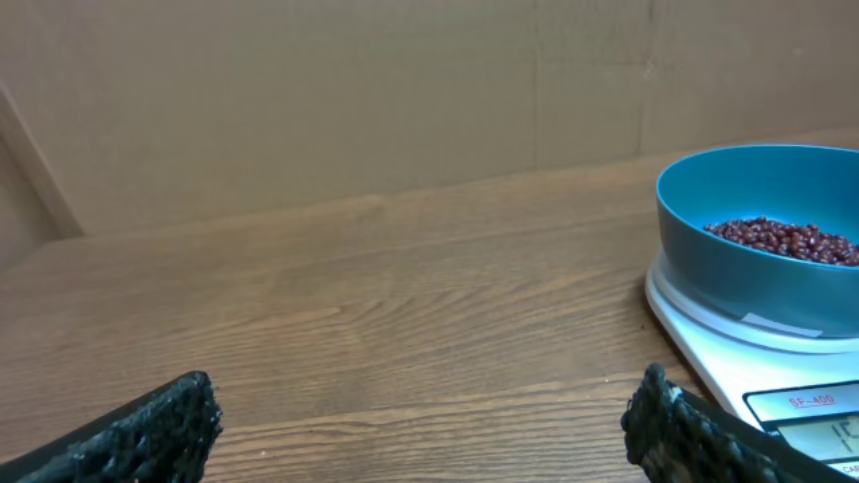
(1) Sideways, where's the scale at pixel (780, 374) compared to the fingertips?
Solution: 8.1 inches to the right or so.
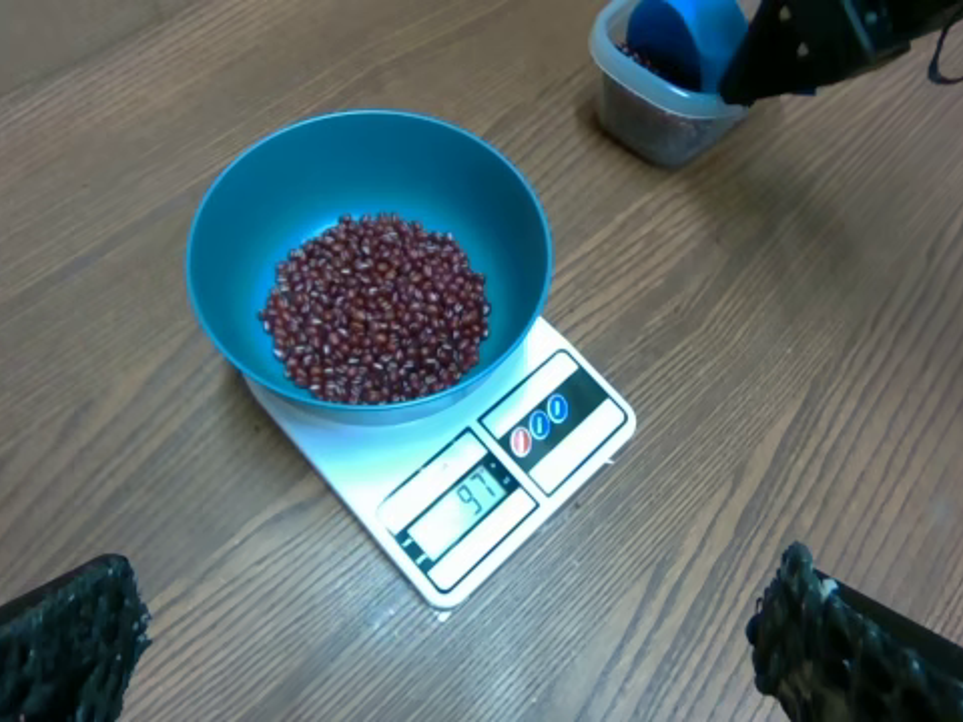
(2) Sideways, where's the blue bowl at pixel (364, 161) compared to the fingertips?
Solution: 2.1 inches to the left or so.
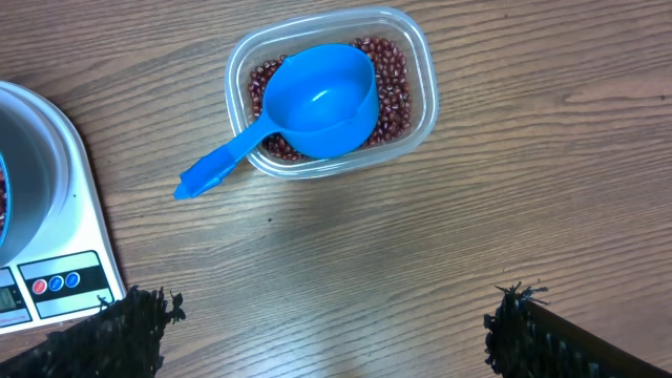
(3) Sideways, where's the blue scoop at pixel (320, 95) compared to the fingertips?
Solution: 0.5 inches to the left or so.
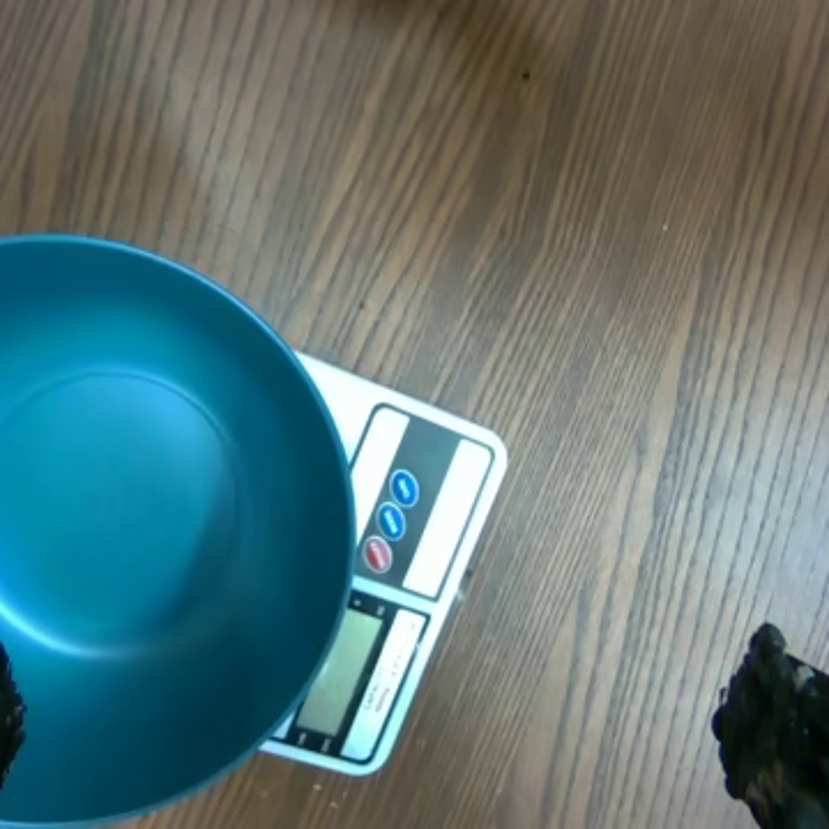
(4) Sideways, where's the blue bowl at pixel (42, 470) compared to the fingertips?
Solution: 4.8 inches to the left or so.
